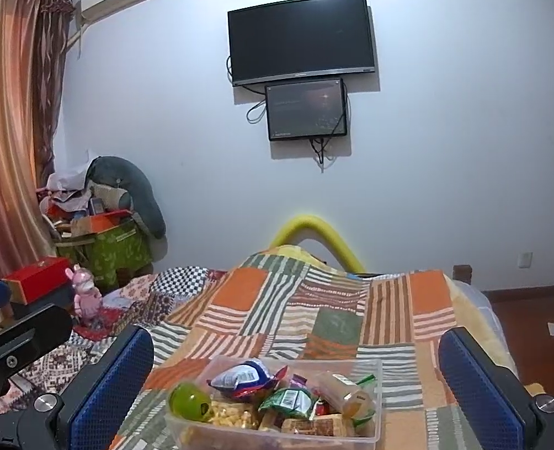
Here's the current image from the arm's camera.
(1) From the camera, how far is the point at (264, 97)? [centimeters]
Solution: 168.4 centimeters.
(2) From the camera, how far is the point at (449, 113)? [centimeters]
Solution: 148.1 centimeters.
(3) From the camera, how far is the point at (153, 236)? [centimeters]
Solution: 197.3 centimeters.
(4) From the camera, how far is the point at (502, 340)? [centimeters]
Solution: 58.6 centimeters.
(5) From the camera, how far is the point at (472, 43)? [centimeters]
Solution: 135.1 centimeters.
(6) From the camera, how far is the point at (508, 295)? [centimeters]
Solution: 160.8 centimeters.
